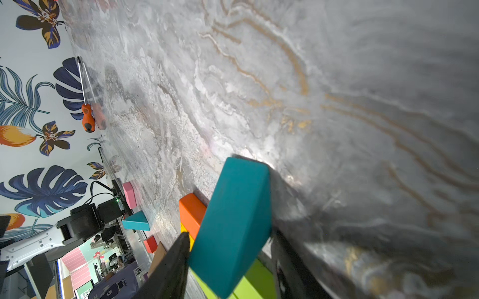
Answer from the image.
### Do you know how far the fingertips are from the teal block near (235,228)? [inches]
That's about 0.8 in.

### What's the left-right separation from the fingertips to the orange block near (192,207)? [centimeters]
3.4 cm left.

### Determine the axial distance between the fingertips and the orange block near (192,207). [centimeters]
Still 4.2 cm.

